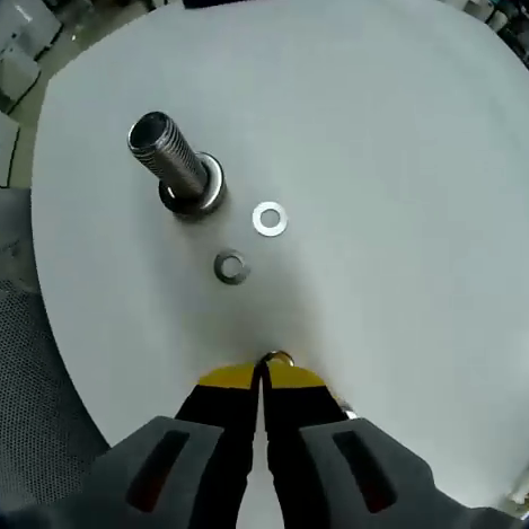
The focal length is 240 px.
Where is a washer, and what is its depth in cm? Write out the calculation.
Position in the image: (266, 206)
Edges: (252, 219), (287, 219)
Apparent size = 287 - 252 = 35 px
Actual size ≈ 1.9 cm
Depth = focal length * actual size / apparent size = 240 * 1.9 / 35 = 13.0 cm
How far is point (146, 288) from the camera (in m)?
0.13
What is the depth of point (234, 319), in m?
0.12
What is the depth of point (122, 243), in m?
0.13
